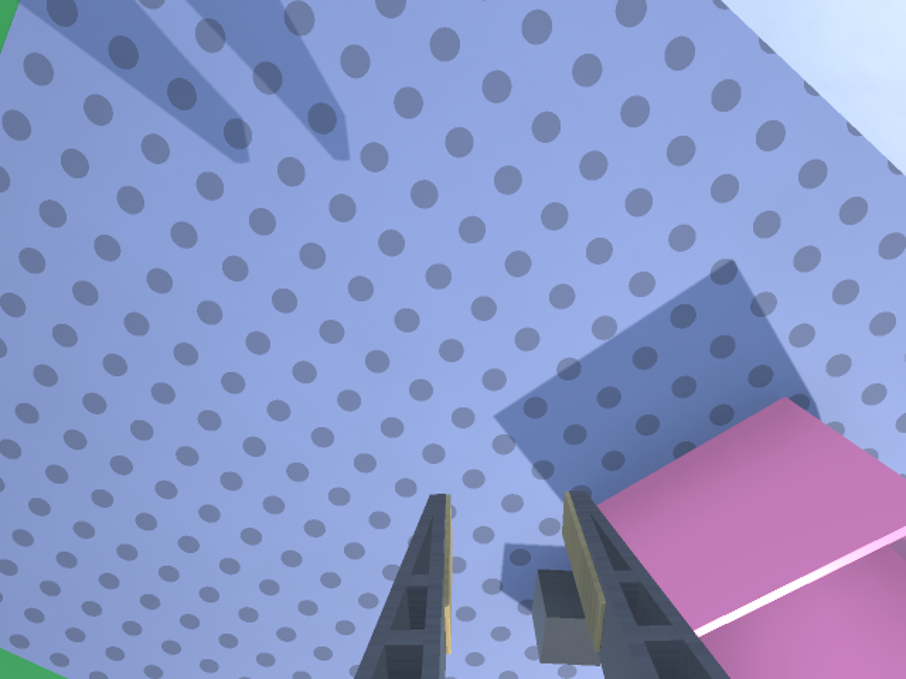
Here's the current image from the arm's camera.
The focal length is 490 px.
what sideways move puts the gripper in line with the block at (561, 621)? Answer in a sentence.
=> For the fingers to line up with the block at (561, 621), the hand should shift 36 mm to the right.
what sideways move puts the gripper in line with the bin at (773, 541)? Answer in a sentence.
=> For the fingers to line up with the bin at (773, 541), the hand should shift 97 mm to the right.
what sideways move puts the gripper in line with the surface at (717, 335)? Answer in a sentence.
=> For the fingers to line up with the surface at (717, 335), the hand should shift 98 mm to the right.
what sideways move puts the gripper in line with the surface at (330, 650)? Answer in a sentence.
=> For the fingers to line up with the surface at (330, 650), the hand should shift 80 mm to the left.
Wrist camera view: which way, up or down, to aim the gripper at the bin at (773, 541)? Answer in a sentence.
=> In this camera frame, the fingers aim at the bin at (773, 541) once they move down.
